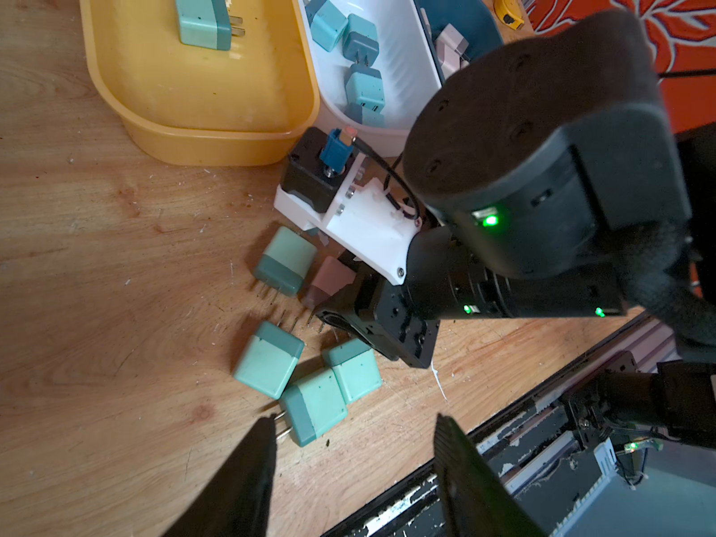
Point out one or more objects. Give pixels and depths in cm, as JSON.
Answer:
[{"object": "mint plug", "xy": [313, 404], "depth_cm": 23.9}]

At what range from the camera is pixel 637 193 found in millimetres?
89

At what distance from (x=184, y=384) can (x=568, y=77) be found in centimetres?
27.2

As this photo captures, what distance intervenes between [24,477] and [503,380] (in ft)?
1.383

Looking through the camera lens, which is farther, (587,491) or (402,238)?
(587,491)

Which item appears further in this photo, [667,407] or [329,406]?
[667,407]

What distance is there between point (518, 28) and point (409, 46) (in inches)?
16.62

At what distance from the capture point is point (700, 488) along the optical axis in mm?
506

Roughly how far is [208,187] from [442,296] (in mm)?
222

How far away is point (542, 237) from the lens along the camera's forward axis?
9.9 cm

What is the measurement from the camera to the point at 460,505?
0.255ft

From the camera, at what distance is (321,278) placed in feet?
0.821

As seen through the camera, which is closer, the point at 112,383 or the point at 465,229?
the point at 465,229

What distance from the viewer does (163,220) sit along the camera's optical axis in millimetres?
245

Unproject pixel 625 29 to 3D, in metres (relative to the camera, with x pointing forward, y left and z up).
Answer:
(0.081, -0.072, 0.060)

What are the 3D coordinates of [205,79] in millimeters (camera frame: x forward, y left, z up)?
(285, 148, 172)

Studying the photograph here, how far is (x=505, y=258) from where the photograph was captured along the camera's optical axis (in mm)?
110

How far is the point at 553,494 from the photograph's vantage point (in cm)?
36.4
